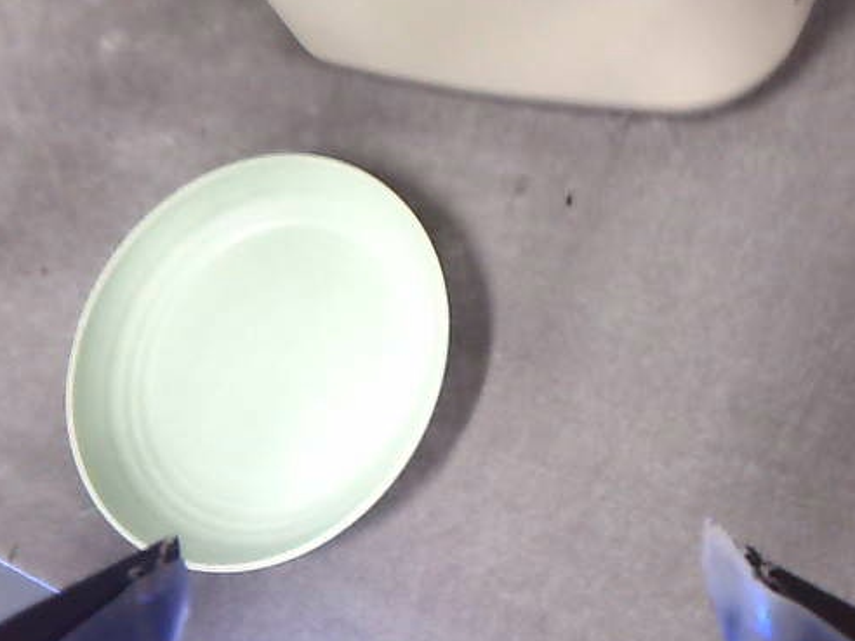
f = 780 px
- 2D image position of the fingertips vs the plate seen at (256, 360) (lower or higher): Lower
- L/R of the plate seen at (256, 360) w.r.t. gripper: Left
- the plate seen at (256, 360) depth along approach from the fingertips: 10 inches
